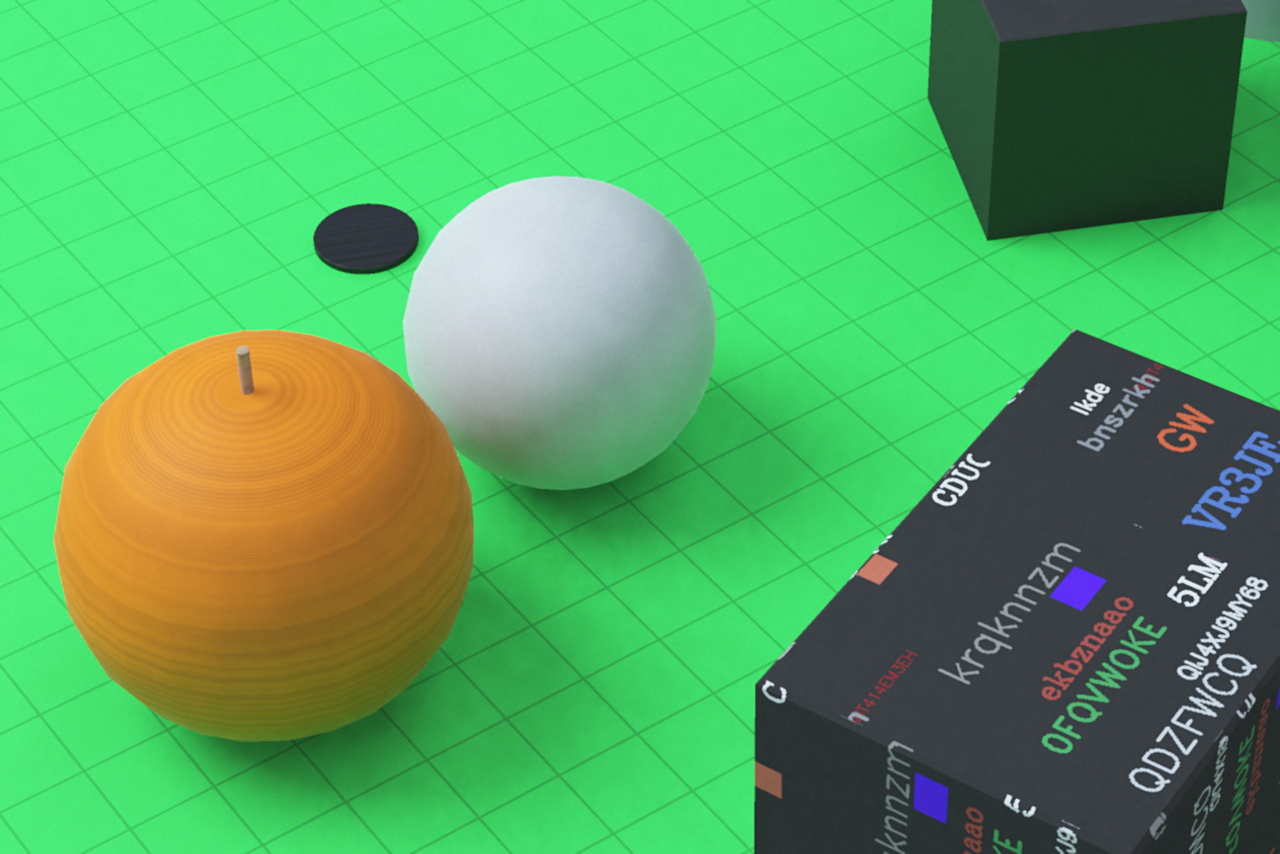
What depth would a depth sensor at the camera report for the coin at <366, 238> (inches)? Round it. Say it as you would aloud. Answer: Thirty-one inches
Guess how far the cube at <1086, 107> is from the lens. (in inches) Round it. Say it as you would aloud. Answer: Thirty inches
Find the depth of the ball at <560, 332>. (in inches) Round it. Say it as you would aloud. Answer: Twenty-seven inches
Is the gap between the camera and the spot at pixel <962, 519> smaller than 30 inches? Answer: Yes
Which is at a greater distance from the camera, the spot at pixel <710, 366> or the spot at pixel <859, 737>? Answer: The spot at pixel <710, 366>
